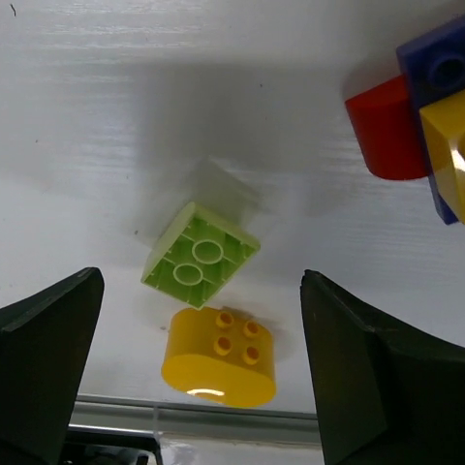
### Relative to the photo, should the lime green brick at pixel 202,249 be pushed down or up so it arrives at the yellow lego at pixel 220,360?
Down.

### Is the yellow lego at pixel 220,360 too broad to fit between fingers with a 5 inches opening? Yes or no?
No.

